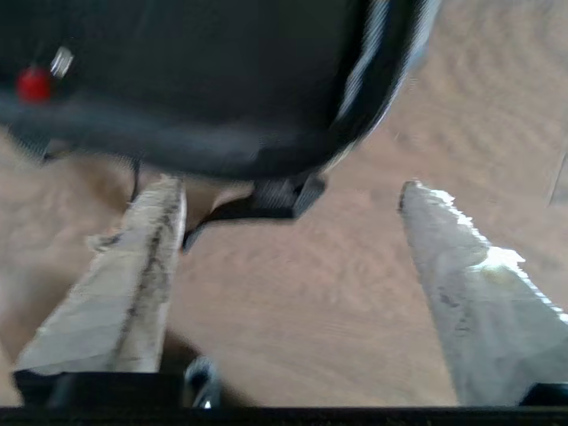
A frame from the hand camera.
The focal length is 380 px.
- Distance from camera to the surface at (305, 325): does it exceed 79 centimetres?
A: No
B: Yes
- A
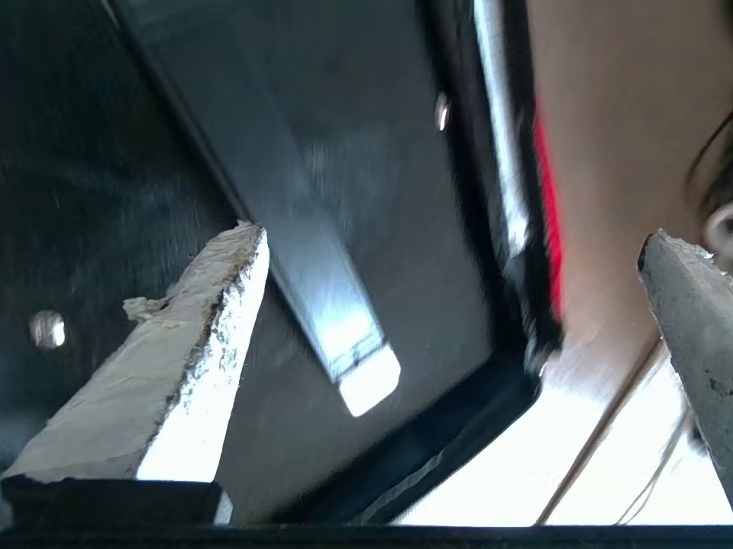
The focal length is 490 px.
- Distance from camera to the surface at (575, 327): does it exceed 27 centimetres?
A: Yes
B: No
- A
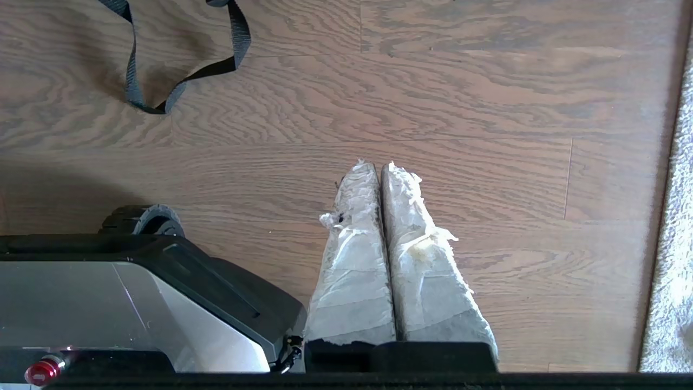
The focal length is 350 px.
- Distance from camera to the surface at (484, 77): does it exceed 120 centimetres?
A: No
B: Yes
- A
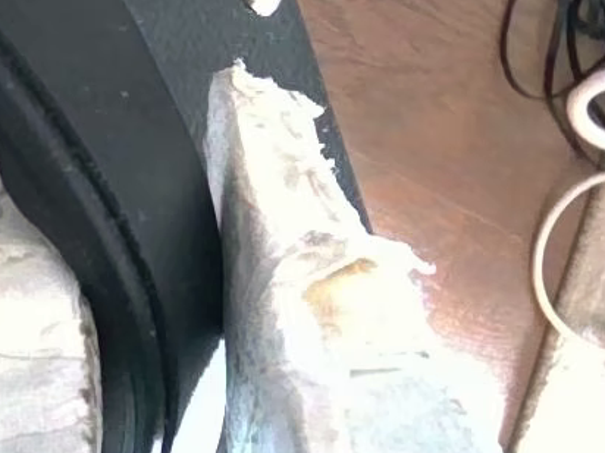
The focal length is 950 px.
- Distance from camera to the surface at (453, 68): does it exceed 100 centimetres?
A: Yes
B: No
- B
